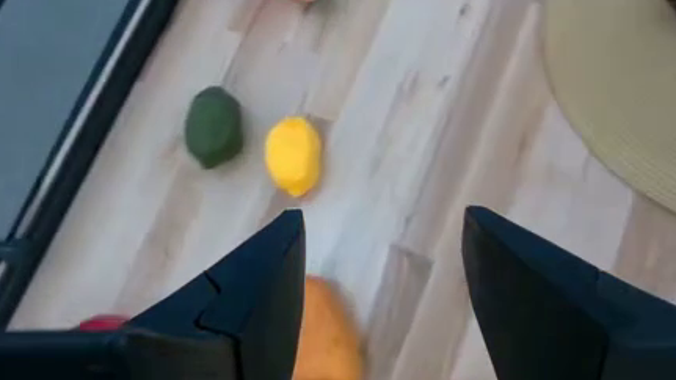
[INFO] width of the green vegetable seen at (214, 131): 50mm
[INFO] the green vegetable seen at (214, 131) maximum length: 75mm
[INFO] the green vegetable seen at (214, 131) observed depth: 465mm
